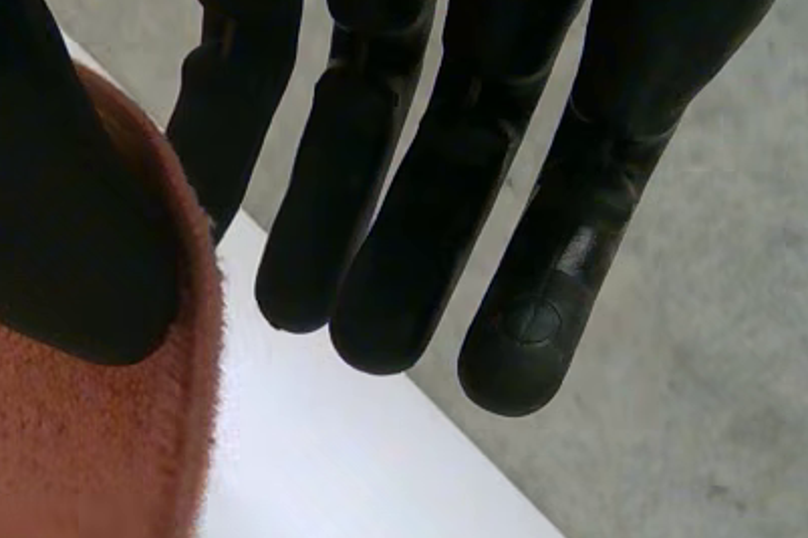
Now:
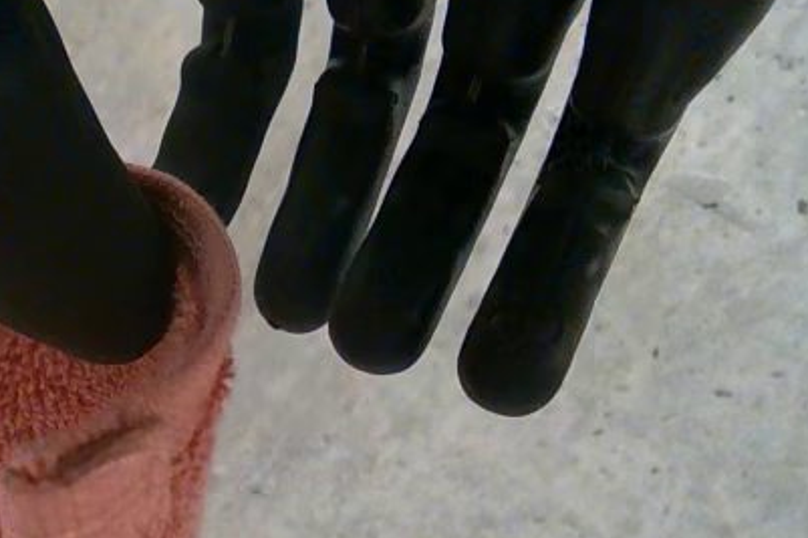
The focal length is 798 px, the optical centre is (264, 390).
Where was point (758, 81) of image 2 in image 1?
out of view
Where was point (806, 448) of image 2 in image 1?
out of view
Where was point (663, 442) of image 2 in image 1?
out of view
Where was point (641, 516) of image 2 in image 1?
out of view
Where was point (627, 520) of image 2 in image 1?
out of view
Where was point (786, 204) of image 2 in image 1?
out of view
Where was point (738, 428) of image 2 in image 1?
out of view
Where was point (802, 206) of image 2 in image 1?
out of view
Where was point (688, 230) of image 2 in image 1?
out of view
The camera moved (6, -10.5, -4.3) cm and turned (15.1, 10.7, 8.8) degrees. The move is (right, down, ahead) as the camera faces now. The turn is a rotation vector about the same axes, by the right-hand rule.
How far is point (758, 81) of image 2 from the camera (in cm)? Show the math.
Match in image 1: out of view, so can't triangulate
Estimated depth ≈ 60.7 cm
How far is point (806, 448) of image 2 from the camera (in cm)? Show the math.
Match in image 1: out of view, so can't triangulate
Estimated depth ≈ 59.1 cm
